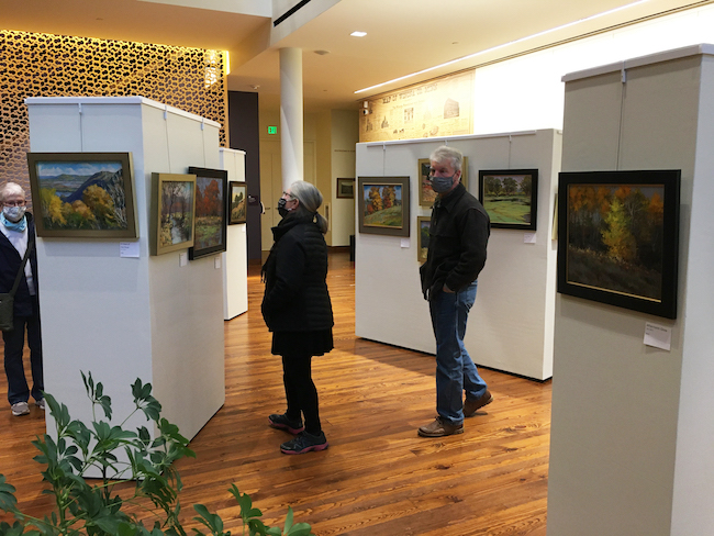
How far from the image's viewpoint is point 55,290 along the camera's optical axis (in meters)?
4.02

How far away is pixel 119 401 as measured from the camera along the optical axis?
4062 mm

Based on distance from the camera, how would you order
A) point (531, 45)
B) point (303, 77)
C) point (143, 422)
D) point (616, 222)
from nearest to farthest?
point (616, 222) < point (143, 422) < point (531, 45) < point (303, 77)

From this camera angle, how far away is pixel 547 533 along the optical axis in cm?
310

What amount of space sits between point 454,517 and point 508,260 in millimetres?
3152

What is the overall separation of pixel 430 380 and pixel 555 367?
325 centimetres

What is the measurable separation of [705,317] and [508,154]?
13.1 feet

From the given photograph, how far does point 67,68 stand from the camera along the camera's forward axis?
10.8 metres

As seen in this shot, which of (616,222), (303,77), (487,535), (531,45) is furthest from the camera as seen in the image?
(303,77)

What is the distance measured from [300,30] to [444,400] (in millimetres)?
6696

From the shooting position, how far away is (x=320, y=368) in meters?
6.56

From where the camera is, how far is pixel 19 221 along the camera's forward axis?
16.4 feet

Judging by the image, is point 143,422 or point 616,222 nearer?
point 616,222

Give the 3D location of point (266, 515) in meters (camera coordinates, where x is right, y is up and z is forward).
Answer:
(-0.53, -1.46, 3.64)

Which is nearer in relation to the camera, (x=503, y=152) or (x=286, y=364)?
(x=286, y=364)

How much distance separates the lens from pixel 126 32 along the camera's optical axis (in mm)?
10359

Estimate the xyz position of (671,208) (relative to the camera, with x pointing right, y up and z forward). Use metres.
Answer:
(1.17, 0.22, 2.30)

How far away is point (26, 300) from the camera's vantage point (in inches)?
199

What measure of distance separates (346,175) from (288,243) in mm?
14500

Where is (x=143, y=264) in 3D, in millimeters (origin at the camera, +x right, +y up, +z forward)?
(-1365, 25, 3953)

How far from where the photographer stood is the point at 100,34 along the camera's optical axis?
10500 millimetres

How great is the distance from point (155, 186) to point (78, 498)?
122 inches

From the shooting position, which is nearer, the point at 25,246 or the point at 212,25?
the point at 25,246
